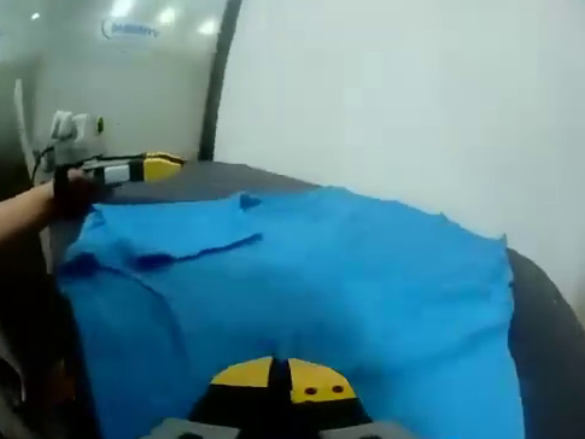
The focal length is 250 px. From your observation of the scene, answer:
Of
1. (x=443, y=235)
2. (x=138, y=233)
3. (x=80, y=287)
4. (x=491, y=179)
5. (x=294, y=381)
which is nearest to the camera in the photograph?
(x=294, y=381)

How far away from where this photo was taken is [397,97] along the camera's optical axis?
0.606m

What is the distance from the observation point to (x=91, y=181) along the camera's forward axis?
248 millimetres

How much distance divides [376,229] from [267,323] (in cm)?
26.7

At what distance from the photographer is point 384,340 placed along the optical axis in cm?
14.1

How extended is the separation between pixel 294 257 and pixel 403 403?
16.4 cm

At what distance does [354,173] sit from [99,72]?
100.1 centimetres

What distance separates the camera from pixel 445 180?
1.900 ft

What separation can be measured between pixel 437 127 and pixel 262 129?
0.585 m

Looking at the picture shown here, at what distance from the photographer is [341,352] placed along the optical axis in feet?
0.421

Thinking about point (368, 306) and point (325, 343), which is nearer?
point (325, 343)

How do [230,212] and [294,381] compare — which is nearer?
[294,381]

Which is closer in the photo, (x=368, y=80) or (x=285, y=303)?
(x=285, y=303)

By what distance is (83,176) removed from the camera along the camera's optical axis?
0.241 meters

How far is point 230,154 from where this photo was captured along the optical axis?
99.0 centimetres

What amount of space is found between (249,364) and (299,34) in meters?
0.942

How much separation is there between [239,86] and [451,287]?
3.216ft

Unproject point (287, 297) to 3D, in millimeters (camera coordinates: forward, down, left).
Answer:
(175, 55, 3)

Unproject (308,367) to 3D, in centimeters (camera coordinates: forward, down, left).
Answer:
(9.2, 6.0, -0.7)

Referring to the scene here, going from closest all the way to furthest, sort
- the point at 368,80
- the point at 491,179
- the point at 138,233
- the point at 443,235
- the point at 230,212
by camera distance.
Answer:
the point at 138,233, the point at 230,212, the point at 443,235, the point at 491,179, the point at 368,80

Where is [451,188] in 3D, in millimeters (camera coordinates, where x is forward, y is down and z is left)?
(573, -89, -417)

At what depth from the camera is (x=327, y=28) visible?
659 mm

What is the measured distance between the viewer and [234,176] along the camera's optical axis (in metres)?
0.680
